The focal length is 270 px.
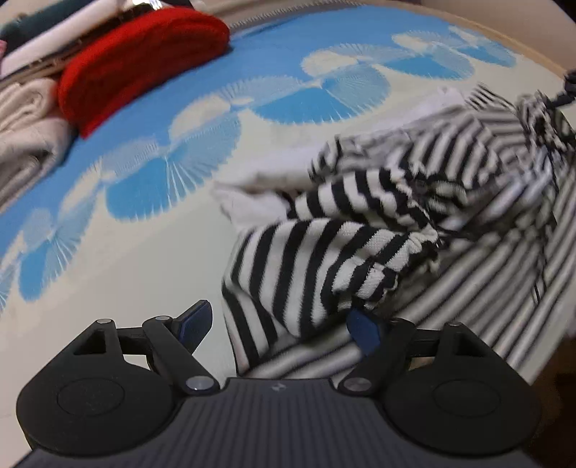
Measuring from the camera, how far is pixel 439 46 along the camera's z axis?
0.48 m

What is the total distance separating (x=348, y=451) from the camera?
39 millimetres

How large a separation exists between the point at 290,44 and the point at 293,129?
1.563ft

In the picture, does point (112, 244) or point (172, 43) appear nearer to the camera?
point (112, 244)

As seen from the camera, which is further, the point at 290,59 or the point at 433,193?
the point at 290,59

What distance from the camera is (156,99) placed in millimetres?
591

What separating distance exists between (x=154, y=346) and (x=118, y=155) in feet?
1.75

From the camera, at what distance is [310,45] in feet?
1.90

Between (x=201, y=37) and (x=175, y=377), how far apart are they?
872 mm

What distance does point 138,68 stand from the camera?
1.889 feet

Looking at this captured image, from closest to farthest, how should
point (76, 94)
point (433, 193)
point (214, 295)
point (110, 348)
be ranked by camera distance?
point (110, 348) → point (433, 193) → point (214, 295) → point (76, 94)

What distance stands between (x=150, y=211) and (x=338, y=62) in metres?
0.48

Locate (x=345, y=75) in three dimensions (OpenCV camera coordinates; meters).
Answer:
(0.120, -0.324, 0.440)

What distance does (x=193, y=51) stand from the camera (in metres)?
0.63

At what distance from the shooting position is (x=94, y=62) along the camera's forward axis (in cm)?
47.1

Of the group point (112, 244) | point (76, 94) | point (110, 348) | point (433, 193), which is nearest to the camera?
point (110, 348)

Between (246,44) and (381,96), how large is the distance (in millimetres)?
615

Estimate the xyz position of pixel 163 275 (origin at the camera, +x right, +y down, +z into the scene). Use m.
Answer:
(-0.129, 0.037, 0.268)

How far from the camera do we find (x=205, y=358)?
210 mm

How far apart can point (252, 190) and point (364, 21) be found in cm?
90.7

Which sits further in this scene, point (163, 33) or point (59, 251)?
point (163, 33)

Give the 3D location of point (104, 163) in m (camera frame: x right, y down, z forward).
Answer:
(-0.382, -0.165, 0.461)

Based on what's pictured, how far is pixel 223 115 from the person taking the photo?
1.432 ft
